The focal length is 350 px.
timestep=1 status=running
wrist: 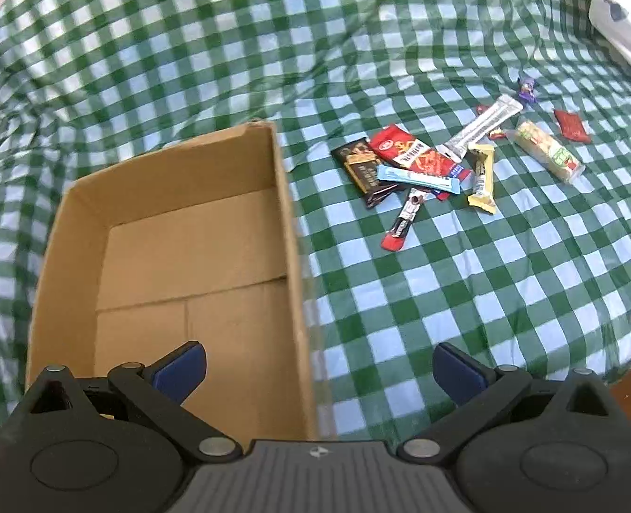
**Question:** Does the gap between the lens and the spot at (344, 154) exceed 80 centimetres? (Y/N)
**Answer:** N.

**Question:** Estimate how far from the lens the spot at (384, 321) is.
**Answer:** 34.6 centimetres.

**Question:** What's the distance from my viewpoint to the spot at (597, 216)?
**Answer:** 35.1 centimetres.

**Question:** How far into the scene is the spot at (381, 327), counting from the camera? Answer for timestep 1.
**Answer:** 34.4 centimetres.

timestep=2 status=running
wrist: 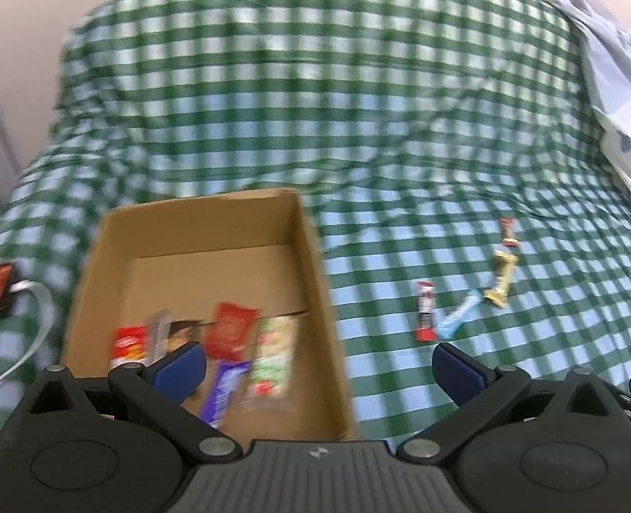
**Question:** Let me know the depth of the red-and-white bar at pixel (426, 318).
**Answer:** 46.7 centimetres.

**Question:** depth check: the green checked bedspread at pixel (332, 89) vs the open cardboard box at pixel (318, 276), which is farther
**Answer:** The green checked bedspread.

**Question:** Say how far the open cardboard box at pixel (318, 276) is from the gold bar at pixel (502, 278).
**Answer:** 31.3 centimetres.

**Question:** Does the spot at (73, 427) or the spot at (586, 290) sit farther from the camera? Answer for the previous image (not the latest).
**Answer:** The spot at (586, 290).

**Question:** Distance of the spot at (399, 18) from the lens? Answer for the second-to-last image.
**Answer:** 50.6 centimetres.

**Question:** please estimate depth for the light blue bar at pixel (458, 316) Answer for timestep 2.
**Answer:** 46.8 centimetres.

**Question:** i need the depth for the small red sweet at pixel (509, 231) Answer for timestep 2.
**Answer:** 58.2 centimetres.

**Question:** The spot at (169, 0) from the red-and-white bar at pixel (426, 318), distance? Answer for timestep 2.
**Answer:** 71.2 centimetres.

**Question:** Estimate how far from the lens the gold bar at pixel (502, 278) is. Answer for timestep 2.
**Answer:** 49.0 centimetres.

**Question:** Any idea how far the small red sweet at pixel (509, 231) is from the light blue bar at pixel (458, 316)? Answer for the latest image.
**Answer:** 23.7 centimetres.

